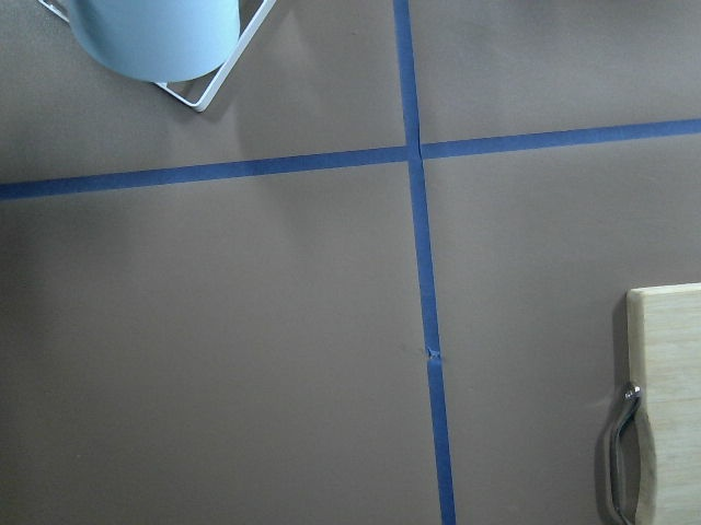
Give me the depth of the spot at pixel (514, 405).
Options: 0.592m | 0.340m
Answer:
0.340m
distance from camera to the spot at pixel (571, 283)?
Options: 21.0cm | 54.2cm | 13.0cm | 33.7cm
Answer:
33.7cm
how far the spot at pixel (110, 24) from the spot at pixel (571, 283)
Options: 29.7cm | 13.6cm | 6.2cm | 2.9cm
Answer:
29.7cm
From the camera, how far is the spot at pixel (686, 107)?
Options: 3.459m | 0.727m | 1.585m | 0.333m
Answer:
0.333m
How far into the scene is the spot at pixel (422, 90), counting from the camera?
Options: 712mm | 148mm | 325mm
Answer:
325mm
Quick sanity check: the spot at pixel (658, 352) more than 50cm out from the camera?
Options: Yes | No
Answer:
No
